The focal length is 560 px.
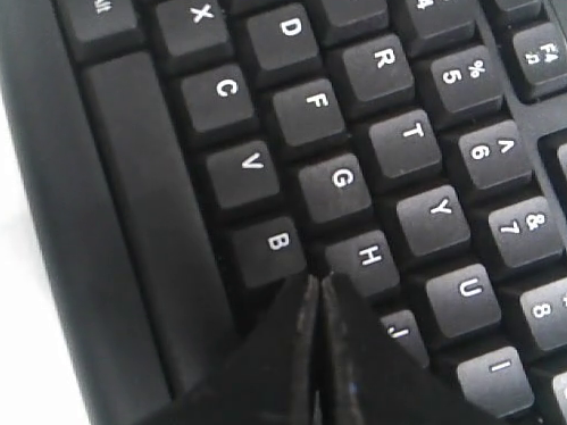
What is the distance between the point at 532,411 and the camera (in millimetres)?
124

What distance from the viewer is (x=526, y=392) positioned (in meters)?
0.122

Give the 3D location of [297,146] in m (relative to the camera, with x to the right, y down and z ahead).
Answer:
(0.003, -0.015, 0.127)

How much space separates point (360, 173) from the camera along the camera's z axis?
0.127m

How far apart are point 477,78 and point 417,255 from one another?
44mm

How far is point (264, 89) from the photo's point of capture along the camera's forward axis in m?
0.131

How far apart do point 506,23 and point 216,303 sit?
3.70 inches

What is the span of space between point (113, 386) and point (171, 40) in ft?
0.260

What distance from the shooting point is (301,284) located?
11.0 centimetres

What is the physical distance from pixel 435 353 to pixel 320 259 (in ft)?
0.108

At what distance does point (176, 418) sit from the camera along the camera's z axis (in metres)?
0.065

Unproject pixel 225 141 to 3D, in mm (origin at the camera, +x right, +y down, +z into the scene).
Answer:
(-13, -16, 130)

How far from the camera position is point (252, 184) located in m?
0.127

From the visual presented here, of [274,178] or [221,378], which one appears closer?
[221,378]

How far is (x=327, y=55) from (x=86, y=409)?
0.324ft

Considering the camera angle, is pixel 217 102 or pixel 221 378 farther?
pixel 217 102

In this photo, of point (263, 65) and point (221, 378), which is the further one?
point (263, 65)

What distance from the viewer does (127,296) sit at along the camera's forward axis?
0.423ft

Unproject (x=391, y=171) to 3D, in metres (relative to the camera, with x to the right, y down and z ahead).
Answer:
(0.025, -0.009, 0.126)

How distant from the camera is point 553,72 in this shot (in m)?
0.127

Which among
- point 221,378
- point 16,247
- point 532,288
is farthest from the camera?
point 16,247

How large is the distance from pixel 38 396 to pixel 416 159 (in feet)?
0.349

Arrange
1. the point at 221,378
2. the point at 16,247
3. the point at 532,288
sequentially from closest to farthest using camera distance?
1. the point at 221,378
2. the point at 532,288
3. the point at 16,247
